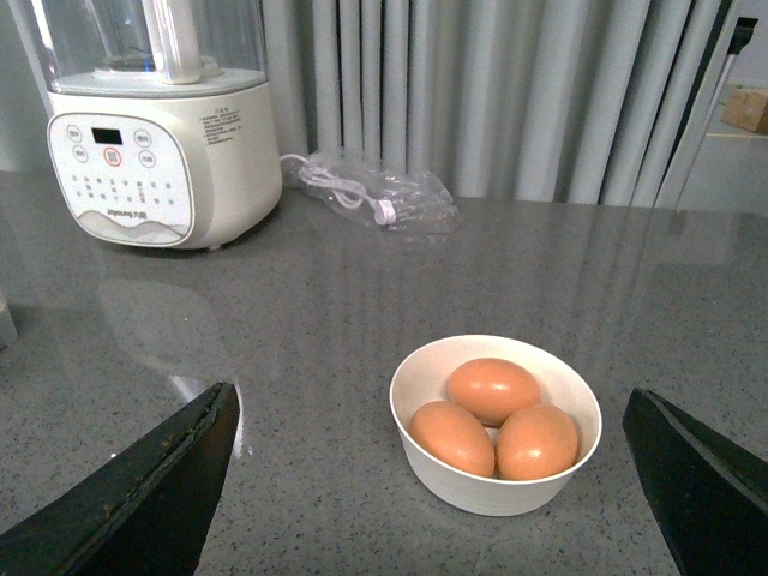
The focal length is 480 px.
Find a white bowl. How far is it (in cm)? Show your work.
Pixel: (420, 381)
Edges: (419, 348), (560, 489)
Size in the image = sqrt((560 - 419)^2 + (489 - 348)^2) = 199 px
Actual size: about 11.4 cm
Distance from the camera = focal length * actual size / size in the image = 480 * 11.4 / 199 = 27.5 cm
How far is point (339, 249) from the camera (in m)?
0.538
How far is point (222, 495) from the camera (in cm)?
26.8
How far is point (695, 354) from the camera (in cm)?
38.4
